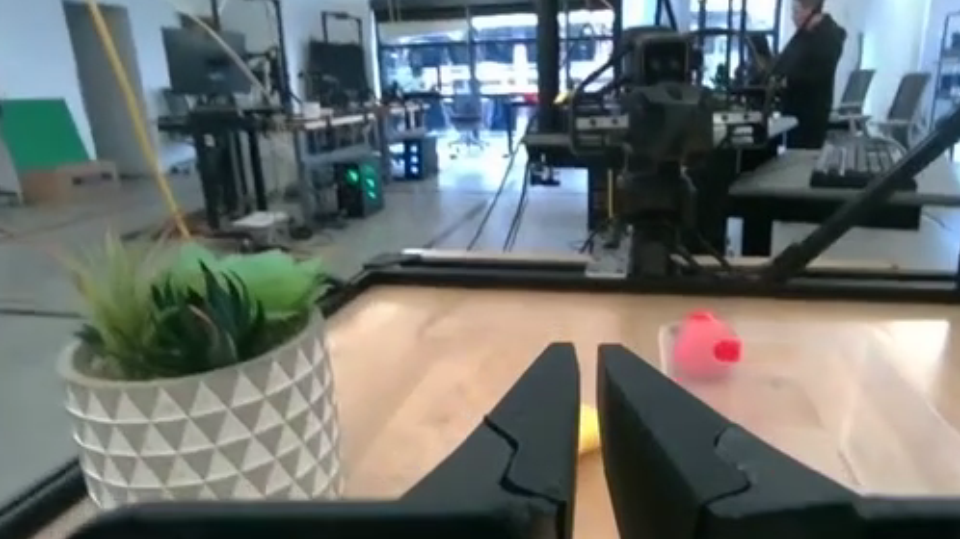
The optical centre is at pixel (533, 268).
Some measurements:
Relative to the point where the closed fingertips meet, find the position of the potted plant along the camera axes x right, y down, z forward. Give the answer in cm.
(-17.2, 2.8, 18.8)
